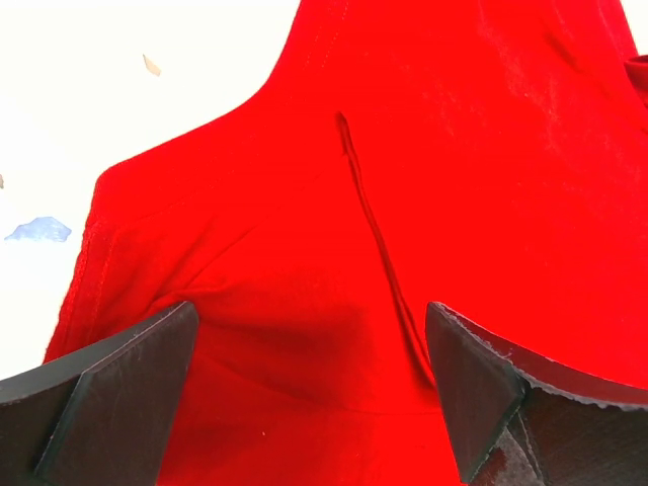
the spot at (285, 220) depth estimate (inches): 6.8
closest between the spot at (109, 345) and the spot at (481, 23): spot at (109, 345)
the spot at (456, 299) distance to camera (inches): 8.1
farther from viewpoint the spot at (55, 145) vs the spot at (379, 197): spot at (379, 197)
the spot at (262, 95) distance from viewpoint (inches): 6.8
